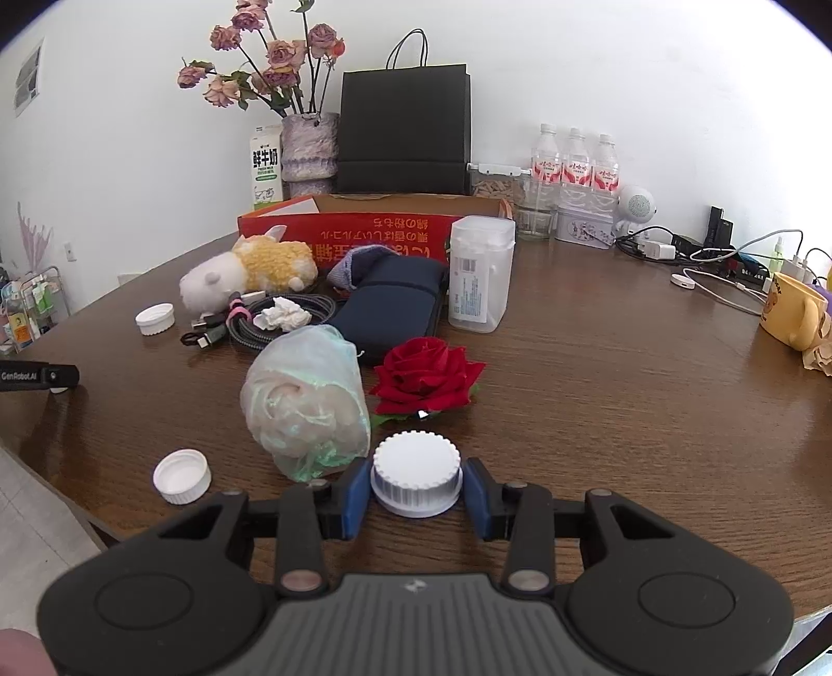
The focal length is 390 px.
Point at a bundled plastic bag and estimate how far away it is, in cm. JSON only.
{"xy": [301, 398], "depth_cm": 15.3}
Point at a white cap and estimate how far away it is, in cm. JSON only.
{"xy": [183, 475], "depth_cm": 15.6}
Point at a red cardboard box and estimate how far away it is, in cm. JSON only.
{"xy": [411, 224], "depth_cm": 38.8}
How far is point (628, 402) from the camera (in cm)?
22.6
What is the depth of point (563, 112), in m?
0.617
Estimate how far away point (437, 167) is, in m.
0.643
